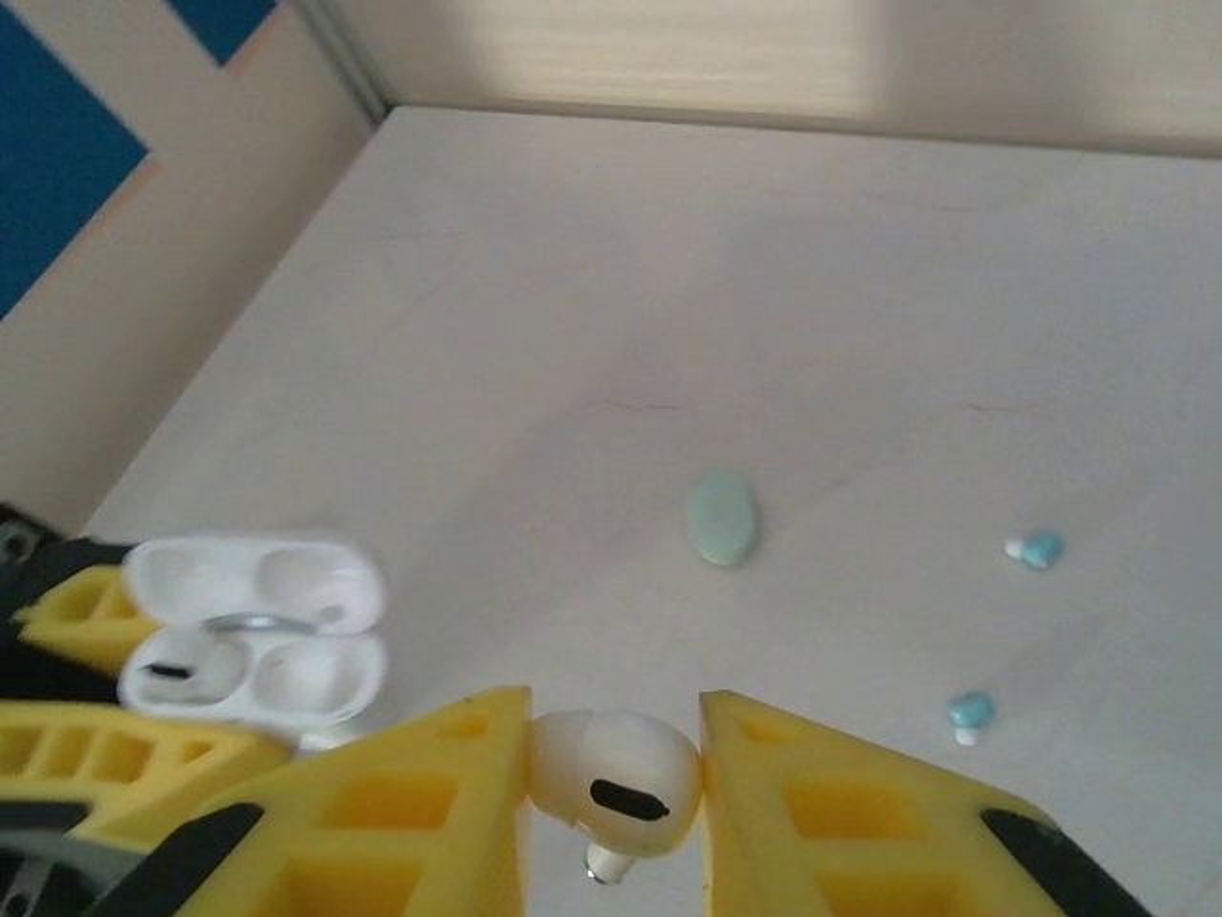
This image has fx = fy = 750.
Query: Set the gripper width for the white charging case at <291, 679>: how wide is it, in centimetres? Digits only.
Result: 5.1
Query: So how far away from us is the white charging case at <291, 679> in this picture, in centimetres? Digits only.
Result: 16.5
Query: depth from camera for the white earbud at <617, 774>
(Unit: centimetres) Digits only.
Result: 8.1
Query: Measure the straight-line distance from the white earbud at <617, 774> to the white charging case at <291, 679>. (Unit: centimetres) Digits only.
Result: 11.1
